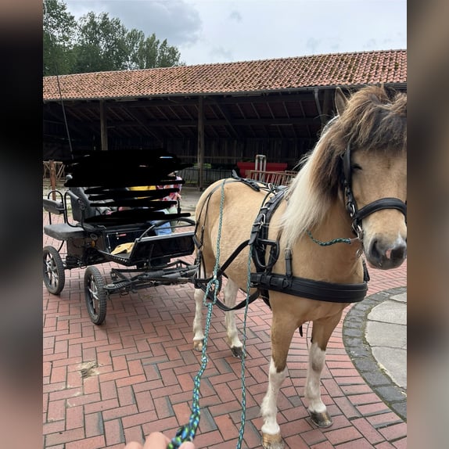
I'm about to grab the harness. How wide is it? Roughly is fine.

Maybe 0.6 meters.

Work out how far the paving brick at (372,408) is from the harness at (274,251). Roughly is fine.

About 1.1 meters, straight-line.

